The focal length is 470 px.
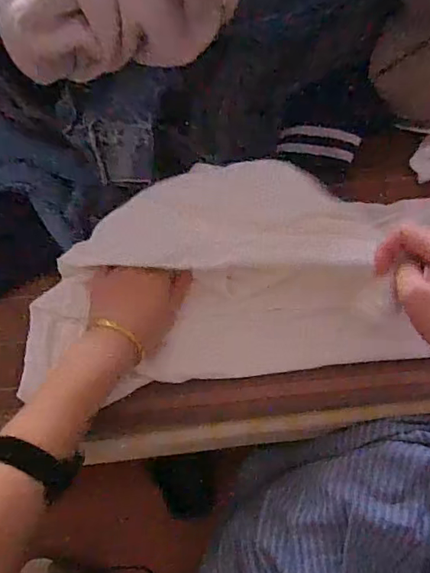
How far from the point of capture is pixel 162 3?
1.551 ft

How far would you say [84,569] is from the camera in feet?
2.668

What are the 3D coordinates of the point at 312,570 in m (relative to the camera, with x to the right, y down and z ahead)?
(0.095, 0.279, 0.407)

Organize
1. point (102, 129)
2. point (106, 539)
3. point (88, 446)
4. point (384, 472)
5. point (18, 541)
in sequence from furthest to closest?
point (106, 539) > point (102, 129) > point (88, 446) > point (384, 472) > point (18, 541)

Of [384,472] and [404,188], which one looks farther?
[404,188]

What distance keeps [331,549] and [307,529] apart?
0.098 ft

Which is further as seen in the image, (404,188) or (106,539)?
(106,539)

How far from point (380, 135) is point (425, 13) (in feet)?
0.359

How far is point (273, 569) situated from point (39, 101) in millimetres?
527

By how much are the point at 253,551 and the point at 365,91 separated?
501 mm

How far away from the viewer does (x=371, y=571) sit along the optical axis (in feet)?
1.310

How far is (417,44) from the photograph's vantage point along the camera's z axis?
505 millimetres

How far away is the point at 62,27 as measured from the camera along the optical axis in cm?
44.9

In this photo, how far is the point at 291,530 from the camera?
430 millimetres

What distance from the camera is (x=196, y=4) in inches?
18.97

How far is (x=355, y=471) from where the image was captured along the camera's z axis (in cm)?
42.9

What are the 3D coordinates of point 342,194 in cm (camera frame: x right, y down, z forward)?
(14.9, -9.7, 55.0)

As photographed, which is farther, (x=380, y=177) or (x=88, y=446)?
(x=380, y=177)

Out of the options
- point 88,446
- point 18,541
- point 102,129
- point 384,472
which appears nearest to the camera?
point 18,541

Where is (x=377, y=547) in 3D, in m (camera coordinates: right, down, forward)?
(0.157, 0.253, 0.397)

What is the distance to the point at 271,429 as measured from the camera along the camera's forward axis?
0.502 m

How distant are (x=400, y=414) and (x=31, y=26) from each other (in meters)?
0.466

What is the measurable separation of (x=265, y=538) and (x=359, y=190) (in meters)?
0.395
